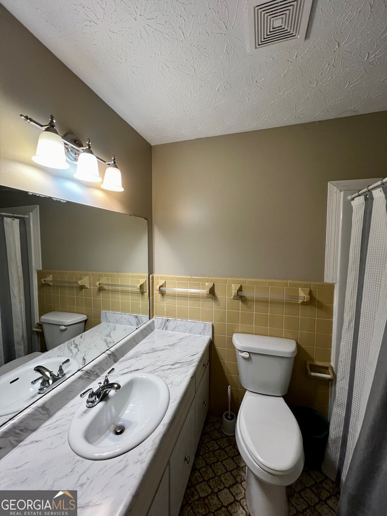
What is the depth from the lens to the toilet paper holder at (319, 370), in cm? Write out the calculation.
Opposite edges: (306, 369), (334, 373)
Real span across the line of sight ~ 20.6 cm
Span in pixels = sqrt((334 - 306)**2 + (373 - 369)**2) = 28 px
Focal length ~ 200 px
Depth = focal length * real span / span in pixels = 200 * 20.6 / 28 = 147.1 cm
